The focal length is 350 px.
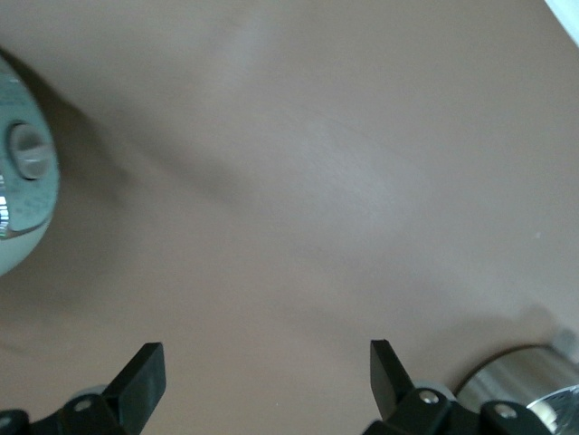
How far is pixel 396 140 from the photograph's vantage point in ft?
1.28

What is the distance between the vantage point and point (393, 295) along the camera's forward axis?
0.45 m

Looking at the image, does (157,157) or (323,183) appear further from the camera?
(323,183)

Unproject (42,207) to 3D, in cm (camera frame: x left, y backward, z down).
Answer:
(19.9, -27.7, -0.9)

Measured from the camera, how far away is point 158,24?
1.035 ft

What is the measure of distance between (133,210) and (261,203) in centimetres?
13.3

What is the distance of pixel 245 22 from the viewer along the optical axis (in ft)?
1.08

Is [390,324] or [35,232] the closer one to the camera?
[35,232]

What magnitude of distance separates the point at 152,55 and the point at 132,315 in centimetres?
27.4

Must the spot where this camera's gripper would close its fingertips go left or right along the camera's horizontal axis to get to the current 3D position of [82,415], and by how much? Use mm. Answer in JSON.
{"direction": "left", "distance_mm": 48}

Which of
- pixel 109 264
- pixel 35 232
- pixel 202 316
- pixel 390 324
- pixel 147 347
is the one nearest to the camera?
pixel 147 347

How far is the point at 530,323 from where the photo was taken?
1.668ft

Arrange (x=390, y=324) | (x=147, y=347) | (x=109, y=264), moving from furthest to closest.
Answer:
1. (x=390, y=324)
2. (x=109, y=264)
3. (x=147, y=347)

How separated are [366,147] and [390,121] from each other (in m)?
0.04

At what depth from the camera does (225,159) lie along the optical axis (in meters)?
0.36

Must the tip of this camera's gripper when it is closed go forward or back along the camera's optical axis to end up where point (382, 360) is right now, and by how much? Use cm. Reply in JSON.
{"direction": "back", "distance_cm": 3.4}

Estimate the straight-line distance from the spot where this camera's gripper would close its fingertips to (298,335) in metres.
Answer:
0.29

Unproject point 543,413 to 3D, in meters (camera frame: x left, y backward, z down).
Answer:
(-0.370, -0.511, 0.286)

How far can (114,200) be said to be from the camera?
0.35 m

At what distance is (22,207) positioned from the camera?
0.820 ft

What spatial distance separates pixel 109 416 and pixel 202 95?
0.30 m

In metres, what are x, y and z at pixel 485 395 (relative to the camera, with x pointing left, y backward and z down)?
(-0.269, -0.481, 0.245)

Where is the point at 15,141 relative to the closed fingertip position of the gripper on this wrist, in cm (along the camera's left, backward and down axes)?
(18.4, -8.1, -11.4)

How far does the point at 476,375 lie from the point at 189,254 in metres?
0.44

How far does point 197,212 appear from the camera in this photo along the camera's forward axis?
372 millimetres

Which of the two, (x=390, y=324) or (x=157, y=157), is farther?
(x=390, y=324)

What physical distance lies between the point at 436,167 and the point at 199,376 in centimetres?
38.2
